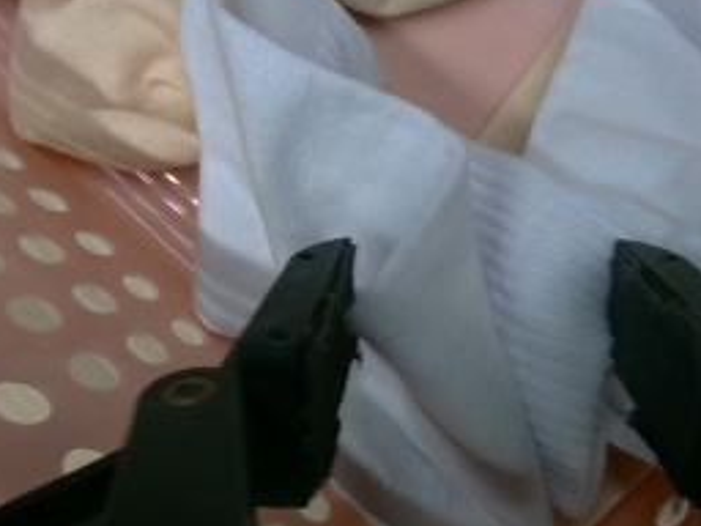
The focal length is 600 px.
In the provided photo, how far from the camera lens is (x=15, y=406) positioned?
9.7 centimetres

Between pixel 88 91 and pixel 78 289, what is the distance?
0.178 feet

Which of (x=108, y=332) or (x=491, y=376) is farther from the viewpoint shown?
(x=108, y=332)

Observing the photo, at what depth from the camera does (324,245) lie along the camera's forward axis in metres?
0.09

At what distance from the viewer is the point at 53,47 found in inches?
6.13

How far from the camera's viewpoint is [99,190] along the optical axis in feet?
0.53

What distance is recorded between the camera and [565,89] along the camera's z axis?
0.394 feet

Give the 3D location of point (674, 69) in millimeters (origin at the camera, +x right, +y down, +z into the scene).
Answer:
(66, -39, 112)

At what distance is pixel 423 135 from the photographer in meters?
0.09

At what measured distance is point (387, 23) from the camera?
14.3 centimetres

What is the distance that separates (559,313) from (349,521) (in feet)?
0.17

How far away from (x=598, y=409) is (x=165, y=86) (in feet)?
0.41

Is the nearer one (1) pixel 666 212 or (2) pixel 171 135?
(1) pixel 666 212

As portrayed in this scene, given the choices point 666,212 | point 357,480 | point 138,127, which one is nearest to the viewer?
point 666,212

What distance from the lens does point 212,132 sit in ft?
0.38

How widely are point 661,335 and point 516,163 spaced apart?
3.8 centimetres

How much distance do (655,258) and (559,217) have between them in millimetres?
17

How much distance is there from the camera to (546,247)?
0.312 feet

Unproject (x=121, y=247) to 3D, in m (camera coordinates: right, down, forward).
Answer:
(-0.055, -0.004, 0.153)

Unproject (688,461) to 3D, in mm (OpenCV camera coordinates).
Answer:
(41, 24, 68)

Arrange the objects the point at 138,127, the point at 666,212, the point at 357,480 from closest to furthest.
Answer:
the point at 666,212, the point at 357,480, the point at 138,127

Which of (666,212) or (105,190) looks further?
(105,190)
